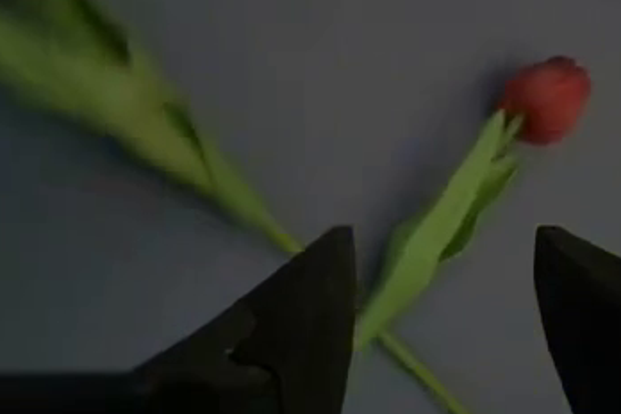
Input: Need the left-right offset of the red bud at (546, 100) wrt the fingertips. Reply in plain English.
Output: Compared with the fingertips, the red bud at (546, 100) sits off to the side by 5.1 cm right.
Input: Robot, how far forward along the gripper's axis is the red bud at (546, 100) from your fingertips? Reply in plain English.
Output: Along where the gripper points, the separation between its tips and the red bud at (546, 100) is 13.2 cm.
